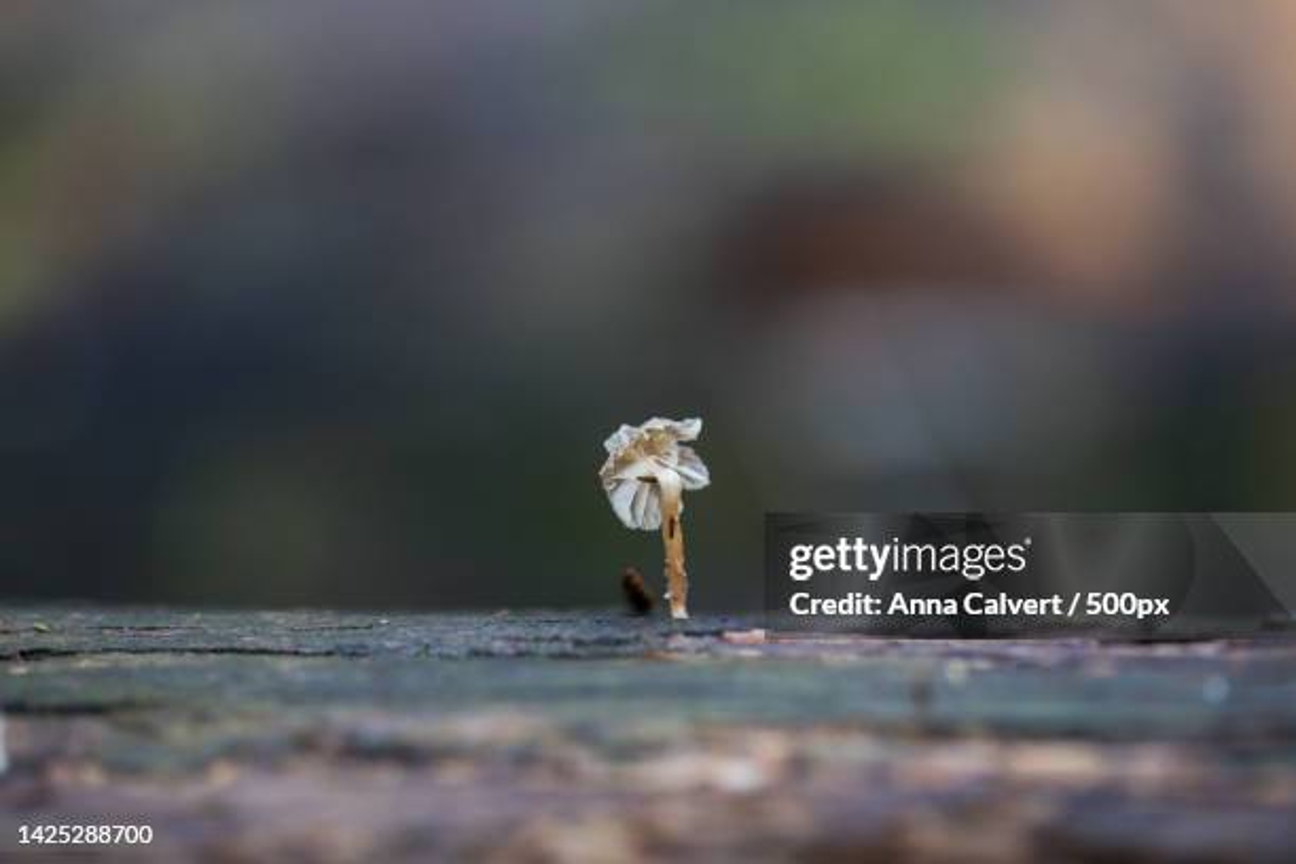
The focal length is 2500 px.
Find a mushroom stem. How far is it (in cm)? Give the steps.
Position in the image: (674, 543)
Endpoints: (668, 469), (680, 617)
Apparent size = √((680 − 668)² + (617 − 469)²) = 148 px
True size ≈ 1.6 cm
Depth = focal length × true size / apparent size = 2500 × 1.6 / 148 = 27.0 cm
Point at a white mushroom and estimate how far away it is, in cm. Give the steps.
Position in the image: (657, 488)
Endpoints: (644, 422), (678, 617)
Apparent size = √((678 − 644)² + (617 − 422)²) = 198 px
True size ≈ 2.2 cm
Depth = focal length × true size / apparent size = 2500 × 2.2 / 198 = 27.8 cm
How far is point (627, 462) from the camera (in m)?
0.28
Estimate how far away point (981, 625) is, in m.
0.24
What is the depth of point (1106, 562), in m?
0.24
